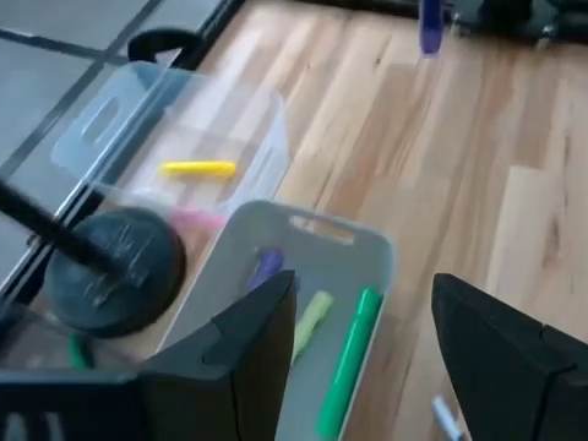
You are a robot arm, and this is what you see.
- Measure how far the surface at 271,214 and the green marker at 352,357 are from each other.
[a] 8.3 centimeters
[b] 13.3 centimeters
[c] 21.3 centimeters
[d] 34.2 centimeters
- b
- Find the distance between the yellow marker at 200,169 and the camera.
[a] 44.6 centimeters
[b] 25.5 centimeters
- a
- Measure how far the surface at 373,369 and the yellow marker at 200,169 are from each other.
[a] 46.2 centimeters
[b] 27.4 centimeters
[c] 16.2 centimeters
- b
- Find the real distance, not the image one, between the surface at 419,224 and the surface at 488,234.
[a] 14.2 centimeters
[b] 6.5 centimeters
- b
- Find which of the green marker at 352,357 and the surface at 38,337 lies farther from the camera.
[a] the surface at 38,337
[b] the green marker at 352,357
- a
